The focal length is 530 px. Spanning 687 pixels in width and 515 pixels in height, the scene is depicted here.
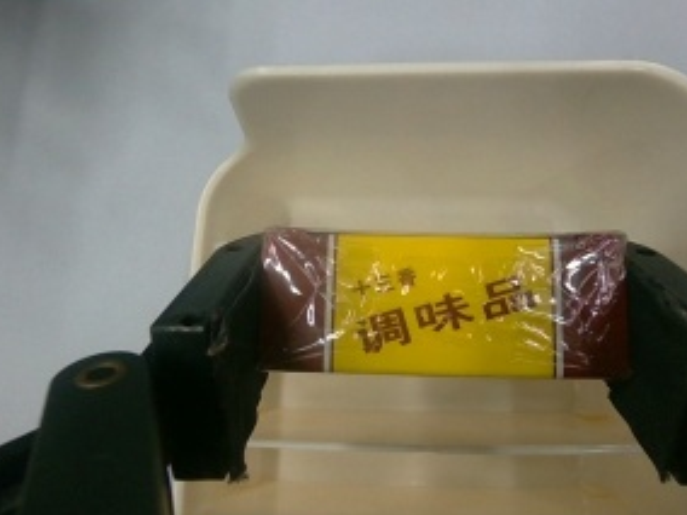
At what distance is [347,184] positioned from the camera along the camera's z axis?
0.640 feet

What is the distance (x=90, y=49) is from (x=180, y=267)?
0.114 metres

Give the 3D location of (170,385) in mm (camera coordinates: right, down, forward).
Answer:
(-22, 17, 70)

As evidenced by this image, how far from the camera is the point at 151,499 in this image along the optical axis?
50 millimetres

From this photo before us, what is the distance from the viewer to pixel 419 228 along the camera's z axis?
21.3 cm

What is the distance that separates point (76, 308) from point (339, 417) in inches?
4.66

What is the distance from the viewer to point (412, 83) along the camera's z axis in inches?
5.11

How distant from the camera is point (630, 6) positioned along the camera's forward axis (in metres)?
0.225

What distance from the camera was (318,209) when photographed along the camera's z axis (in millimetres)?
214

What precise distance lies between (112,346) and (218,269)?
6.31 inches

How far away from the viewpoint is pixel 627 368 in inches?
3.14

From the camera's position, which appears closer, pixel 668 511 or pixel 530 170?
pixel 668 511

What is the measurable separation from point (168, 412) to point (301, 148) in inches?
4.32

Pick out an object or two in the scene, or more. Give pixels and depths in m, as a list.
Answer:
- yellow-and-brown seasoning box (443, 305): 0.078 m

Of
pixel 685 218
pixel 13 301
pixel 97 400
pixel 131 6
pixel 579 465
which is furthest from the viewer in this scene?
pixel 131 6

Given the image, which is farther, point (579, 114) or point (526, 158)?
point (526, 158)

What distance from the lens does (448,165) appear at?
0.177 metres

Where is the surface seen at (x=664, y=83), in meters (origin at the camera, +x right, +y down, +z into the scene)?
(0.077, -0.042, 0.119)
